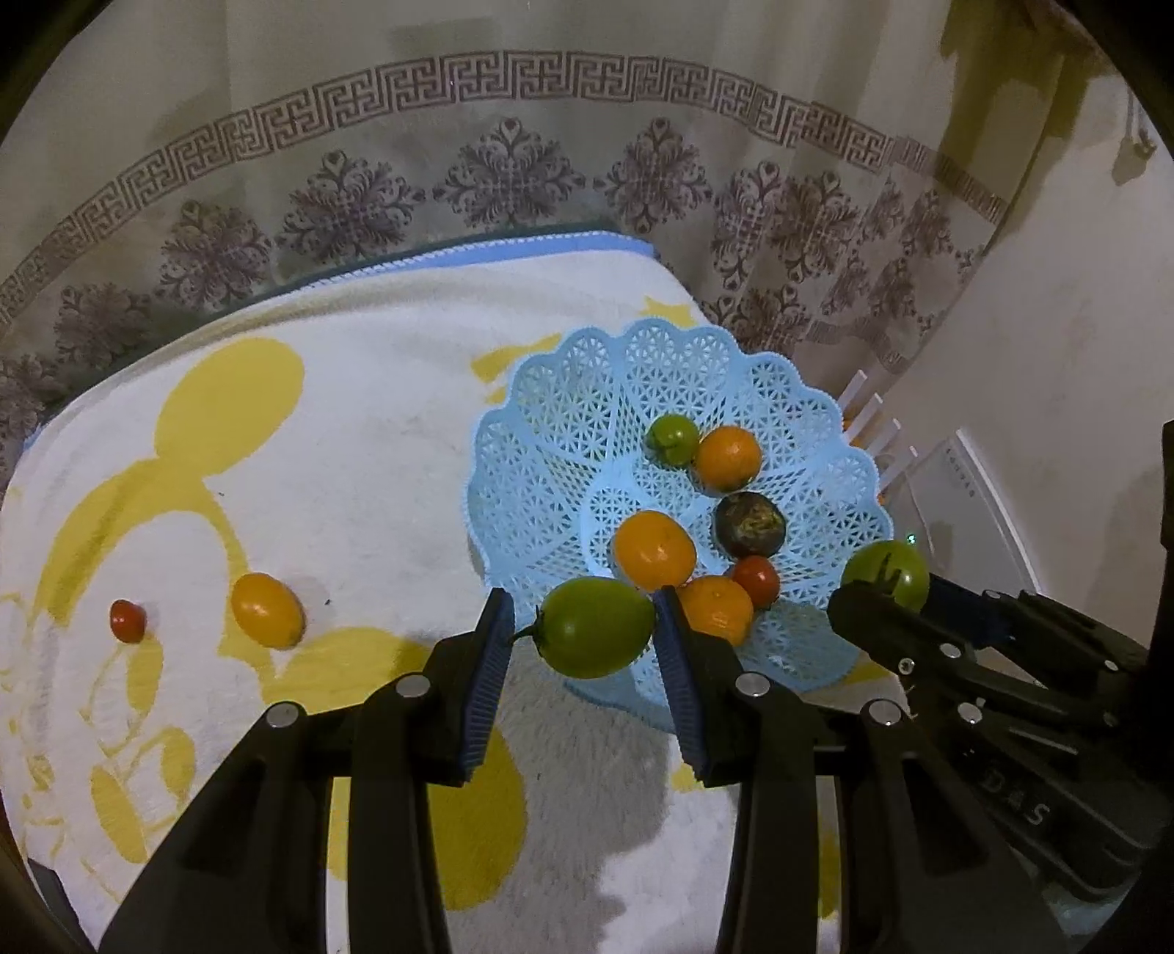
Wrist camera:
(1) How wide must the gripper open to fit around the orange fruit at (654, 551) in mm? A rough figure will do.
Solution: 35 mm.
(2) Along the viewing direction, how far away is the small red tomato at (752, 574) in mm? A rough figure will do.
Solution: 209 mm.
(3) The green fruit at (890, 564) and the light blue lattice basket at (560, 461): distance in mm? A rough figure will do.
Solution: 170 mm.
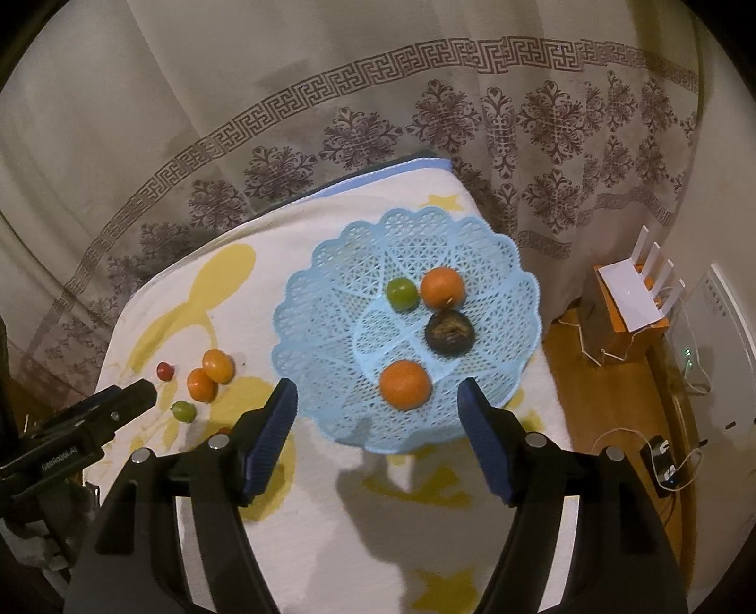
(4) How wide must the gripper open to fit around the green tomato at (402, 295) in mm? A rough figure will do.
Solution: 27 mm.
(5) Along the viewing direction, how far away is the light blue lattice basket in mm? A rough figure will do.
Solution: 275 mm.
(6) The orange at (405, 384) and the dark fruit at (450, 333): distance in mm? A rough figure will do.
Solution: 54 mm.
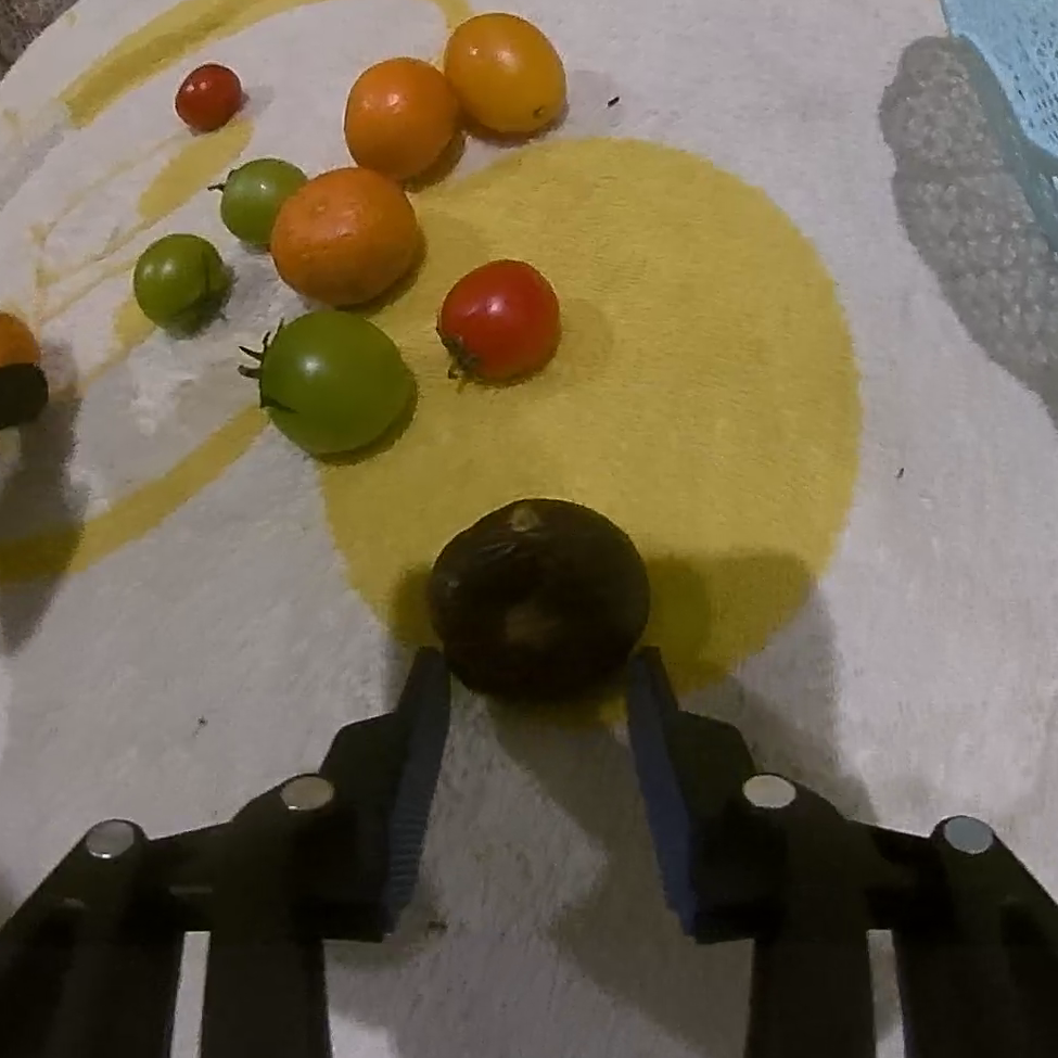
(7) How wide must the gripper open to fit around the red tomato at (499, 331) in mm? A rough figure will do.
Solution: 27 mm.
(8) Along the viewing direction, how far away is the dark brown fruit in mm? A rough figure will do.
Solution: 114 mm.
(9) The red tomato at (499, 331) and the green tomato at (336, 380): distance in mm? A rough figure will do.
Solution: 37 mm.
